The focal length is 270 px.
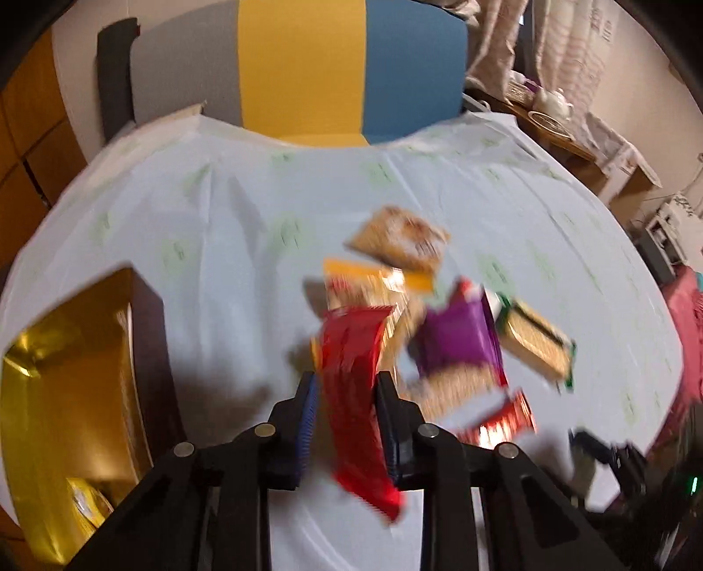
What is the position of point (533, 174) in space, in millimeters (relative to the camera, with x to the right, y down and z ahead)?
(386, -271, 405)

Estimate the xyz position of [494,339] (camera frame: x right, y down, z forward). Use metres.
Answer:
(0.102, 0.023, 0.164)

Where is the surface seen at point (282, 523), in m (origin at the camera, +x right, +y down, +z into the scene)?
(-0.041, 0.142, 0.131)

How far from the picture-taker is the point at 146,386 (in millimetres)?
129

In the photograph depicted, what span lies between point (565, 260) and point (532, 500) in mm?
375

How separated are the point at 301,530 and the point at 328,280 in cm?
17.8

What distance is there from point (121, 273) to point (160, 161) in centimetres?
26.8

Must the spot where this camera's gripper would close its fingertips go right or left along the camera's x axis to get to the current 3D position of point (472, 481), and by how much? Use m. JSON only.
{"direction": "right", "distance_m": 0.037}

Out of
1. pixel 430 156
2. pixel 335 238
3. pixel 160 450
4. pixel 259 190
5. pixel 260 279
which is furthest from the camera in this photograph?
pixel 430 156

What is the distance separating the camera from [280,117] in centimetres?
66.6

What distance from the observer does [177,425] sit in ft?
0.486

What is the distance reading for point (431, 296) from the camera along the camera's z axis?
231mm

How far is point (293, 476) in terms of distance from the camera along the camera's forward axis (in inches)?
2.40

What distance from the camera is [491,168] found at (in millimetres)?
375

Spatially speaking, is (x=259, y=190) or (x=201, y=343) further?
(x=259, y=190)

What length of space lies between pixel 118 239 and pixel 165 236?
3.35 inches

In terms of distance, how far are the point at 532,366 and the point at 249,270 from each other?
0.886ft

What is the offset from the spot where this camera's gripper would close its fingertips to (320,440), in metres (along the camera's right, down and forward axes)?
(-0.016, 0.053, 0.032)

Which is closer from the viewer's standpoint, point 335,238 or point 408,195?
point 335,238

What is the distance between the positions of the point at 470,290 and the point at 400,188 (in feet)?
0.533

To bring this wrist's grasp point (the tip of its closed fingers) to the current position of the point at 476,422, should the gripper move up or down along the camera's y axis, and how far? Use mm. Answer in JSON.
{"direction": "down", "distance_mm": 53}

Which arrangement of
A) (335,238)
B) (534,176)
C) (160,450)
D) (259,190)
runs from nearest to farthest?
1. (160,450)
2. (335,238)
3. (259,190)
4. (534,176)

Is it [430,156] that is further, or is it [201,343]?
[430,156]

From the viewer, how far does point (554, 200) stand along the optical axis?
365mm

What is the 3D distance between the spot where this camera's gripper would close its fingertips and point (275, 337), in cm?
8.6

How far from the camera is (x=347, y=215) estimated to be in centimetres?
26.9

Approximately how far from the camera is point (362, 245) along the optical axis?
9.28 inches
